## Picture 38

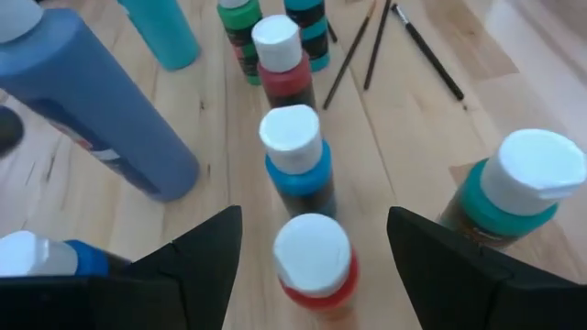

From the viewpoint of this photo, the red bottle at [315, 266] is 9.8cm away.
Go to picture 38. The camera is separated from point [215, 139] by 26.2cm.
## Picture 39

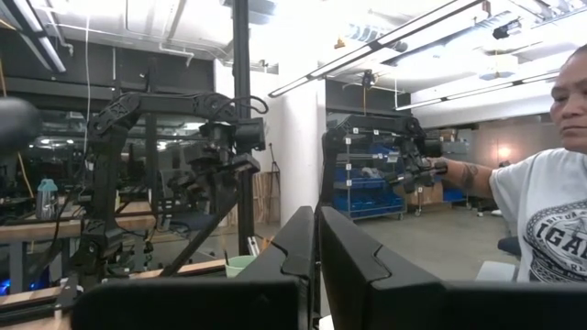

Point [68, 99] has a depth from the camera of 387.9cm.
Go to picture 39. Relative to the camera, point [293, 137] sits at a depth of 450.6cm.
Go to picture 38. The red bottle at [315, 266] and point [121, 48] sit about 39.1cm from each other.
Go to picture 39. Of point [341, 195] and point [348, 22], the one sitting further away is point [341, 195].
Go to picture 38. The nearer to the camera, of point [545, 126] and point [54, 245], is point [54, 245].
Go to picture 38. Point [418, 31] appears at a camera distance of 28.8cm.
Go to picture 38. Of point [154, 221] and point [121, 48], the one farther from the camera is point [121, 48].
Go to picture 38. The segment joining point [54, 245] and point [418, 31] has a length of 32.2cm.
